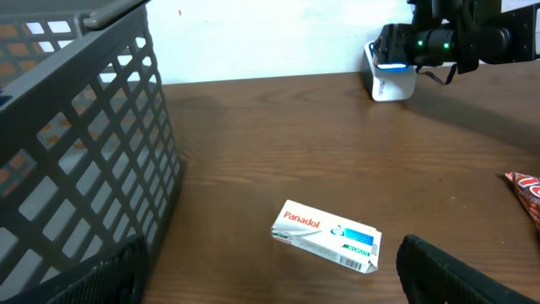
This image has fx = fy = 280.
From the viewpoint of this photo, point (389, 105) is 0.571 metres away.
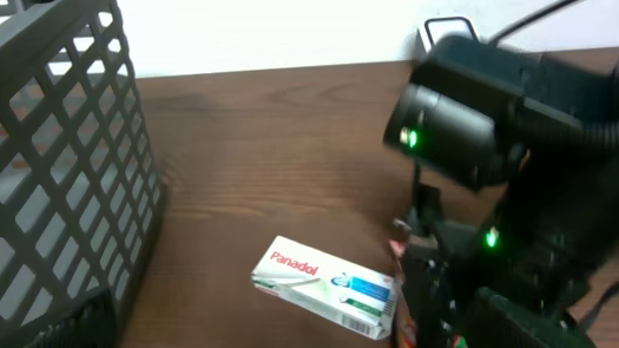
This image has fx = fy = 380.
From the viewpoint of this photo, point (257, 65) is 0.680 metres away.
